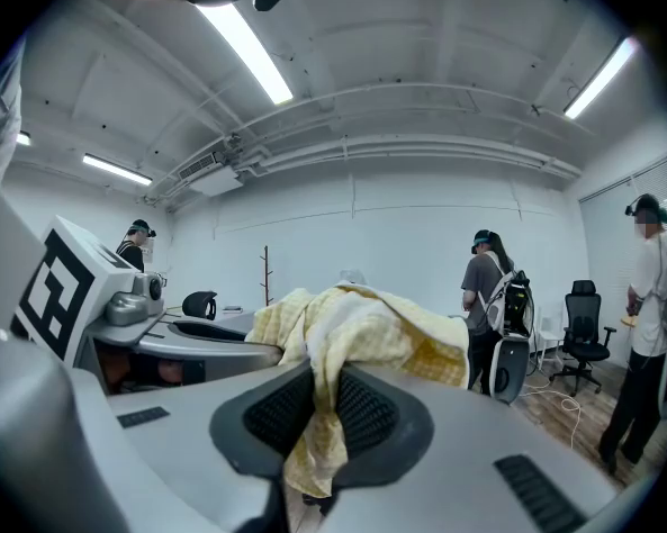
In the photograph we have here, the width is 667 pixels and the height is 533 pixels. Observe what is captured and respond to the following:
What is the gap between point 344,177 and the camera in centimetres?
222.1

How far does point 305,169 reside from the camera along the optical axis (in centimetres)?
236.1

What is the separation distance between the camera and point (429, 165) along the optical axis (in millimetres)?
1969

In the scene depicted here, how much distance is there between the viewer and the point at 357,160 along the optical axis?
2195 millimetres

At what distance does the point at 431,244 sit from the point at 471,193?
37.26 inches

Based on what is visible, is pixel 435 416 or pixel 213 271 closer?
pixel 435 416

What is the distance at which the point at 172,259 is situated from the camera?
9.876ft

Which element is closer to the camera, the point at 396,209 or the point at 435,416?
the point at 435,416

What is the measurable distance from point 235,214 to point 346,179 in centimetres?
193.2

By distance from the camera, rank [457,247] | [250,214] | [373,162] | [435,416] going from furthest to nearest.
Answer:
[250,214] → [373,162] → [457,247] → [435,416]

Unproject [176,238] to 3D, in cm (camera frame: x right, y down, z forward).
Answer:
(-360.0, -66.2, 302.7)

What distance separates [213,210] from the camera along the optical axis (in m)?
2.773

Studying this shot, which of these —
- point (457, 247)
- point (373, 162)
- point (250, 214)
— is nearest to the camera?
point (457, 247)

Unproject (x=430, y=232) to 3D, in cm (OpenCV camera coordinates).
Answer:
(119.1, -42.8, 192.5)

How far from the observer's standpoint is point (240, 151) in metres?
2.053

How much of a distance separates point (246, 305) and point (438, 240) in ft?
9.283

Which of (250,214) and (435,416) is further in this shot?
(250,214)

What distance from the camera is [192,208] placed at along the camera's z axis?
2956mm

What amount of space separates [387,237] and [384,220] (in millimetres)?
222

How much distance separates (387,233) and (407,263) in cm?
44.8

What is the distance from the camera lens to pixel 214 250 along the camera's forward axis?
8.758ft

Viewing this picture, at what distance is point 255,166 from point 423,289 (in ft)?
9.000

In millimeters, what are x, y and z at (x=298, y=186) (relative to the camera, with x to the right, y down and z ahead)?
(-513, -1199, 2368)
